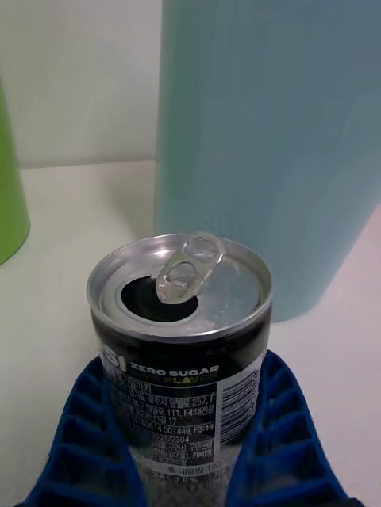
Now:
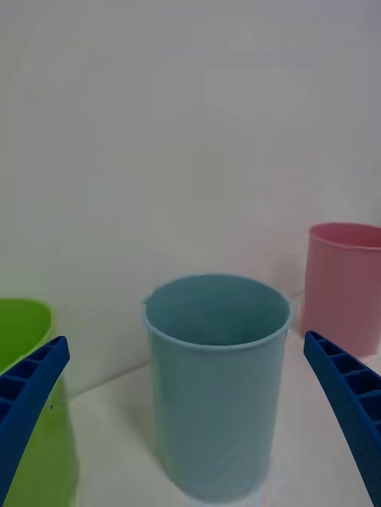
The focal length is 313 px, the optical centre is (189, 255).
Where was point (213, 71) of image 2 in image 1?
out of view
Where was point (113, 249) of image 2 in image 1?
out of view
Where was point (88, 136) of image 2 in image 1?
out of view
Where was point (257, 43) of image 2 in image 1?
out of view
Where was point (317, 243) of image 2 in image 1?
out of view
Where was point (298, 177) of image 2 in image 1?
out of view
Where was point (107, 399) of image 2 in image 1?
[98, 177]
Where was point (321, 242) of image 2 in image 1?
out of view
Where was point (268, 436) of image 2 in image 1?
[359, 227]
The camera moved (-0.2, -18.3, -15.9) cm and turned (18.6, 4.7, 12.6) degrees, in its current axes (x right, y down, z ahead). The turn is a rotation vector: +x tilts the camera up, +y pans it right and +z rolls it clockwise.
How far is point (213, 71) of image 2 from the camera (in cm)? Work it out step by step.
In image 1: out of view, so can't triangulate
Depth ≈ 49.7 cm
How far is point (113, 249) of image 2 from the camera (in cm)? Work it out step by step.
In image 1: out of view, so can't triangulate
Depth ≈ 48.4 cm
